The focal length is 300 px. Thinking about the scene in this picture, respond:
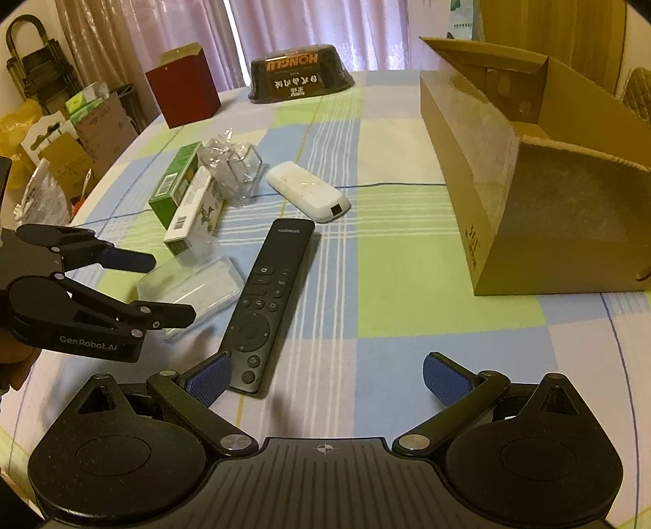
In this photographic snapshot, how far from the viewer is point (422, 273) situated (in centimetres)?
23.1

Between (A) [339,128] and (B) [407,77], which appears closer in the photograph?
(A) [339,128]

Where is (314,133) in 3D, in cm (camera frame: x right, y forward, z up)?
(-1.4, 39.3, 20.9)

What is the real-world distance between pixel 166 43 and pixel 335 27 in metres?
0.853

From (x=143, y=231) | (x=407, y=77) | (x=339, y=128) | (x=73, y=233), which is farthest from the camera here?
(x=407, y=77)

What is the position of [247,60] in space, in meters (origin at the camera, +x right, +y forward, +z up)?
(-0.382, 1.181, 1.099)

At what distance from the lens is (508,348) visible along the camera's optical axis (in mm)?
180

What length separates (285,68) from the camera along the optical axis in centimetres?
45.5

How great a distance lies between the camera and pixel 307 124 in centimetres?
41.7

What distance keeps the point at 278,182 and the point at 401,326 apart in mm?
202

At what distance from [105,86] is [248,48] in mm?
720

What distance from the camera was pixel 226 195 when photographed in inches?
12.43

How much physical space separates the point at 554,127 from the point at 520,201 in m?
0.350

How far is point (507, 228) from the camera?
15.4 cm

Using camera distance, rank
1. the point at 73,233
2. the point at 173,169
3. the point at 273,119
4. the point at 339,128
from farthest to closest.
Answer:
the point at 273,119 → the point at 339,128 → the point at 173,169 → the point at 73,233

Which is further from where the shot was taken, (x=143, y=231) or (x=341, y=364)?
(x=143, y=231)

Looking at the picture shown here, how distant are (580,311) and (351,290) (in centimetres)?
19.4

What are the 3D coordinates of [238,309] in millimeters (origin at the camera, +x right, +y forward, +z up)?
(-64, 217, -20)

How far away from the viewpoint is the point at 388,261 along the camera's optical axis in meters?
0.243

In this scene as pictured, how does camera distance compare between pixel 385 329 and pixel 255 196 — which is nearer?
pixel 385 329

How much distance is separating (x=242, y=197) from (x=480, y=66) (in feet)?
1.233

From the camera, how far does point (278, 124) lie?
431 mm

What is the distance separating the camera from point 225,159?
0.285 metres
